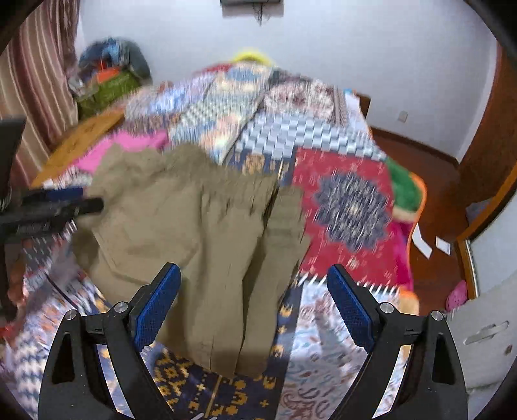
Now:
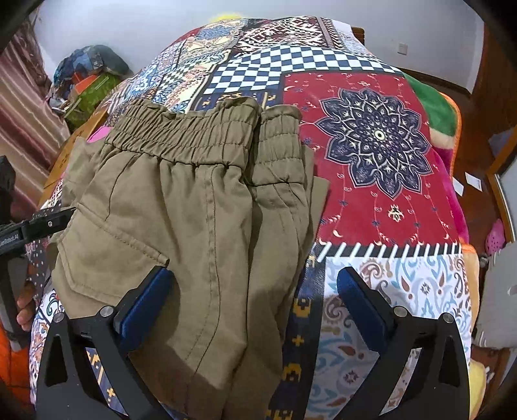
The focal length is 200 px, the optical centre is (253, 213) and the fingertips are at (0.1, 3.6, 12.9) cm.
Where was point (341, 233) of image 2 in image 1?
[315, 268]
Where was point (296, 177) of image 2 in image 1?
[294, 231]
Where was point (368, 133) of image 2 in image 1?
[346, 206]
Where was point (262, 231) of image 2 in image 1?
[268, 259]
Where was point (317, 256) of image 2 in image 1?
[299, 280]
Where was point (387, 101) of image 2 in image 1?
[366, 185]
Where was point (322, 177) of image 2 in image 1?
[309, 232]
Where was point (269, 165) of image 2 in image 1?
[278, 221]
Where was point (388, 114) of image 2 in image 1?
[364, 195]
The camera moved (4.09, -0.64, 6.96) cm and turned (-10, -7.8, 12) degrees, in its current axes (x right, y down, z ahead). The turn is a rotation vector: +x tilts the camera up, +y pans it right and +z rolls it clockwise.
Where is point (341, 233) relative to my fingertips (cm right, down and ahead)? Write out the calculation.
Same point in image 1: (315, 268)
Lens distortion: too large to triangulate
Depth ≈ 11.7 cm
Right of the camera ≈ 5.5 cm
Down from the camera ≈ 1.2 cm
From the fingertips = (right, down, depth) - fingertips = (5.5, 1.2, 11.7) - (0.1, 3.6, 12.9) = (5.4, -2.4, -1.2) cm
Would the fingertips close on that exact spot? no
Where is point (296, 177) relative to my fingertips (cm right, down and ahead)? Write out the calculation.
Same point in image 1: (294, 231)
Lens distortion: small
Without the rotation = (294, 231) rotated by (10, 7.8, -12) degrees = (323, 184)
Shift in x = 323 - 296 = 27 px
Pixels from centre = 323 - 253 = 70 px
Depth = (focal length · move right - pixels from centre · move ahead) / shift = (200 · 4.09 - 70 · 6.96) / 27 = (818 - 487.2) / 27 = 330.8 / 27 = 12.3 cm
Right of the camera = (x - centre x) · depth / focal length = (296 - 253) · 12.3 / 200 = 2.6 cm
Down from the camera = (y - centre y) · depth / focal length = (177 - 213) · 12.3 / 200 = -2.2 cm
From the fingertips = (right, down, depth) - fingertips = (2.6, -2.2, 12.3) - (0.1, 3.6, 12.9) = (2.5, -5.8, -0.6) cm
Would the fingertips close on that exact spot? no
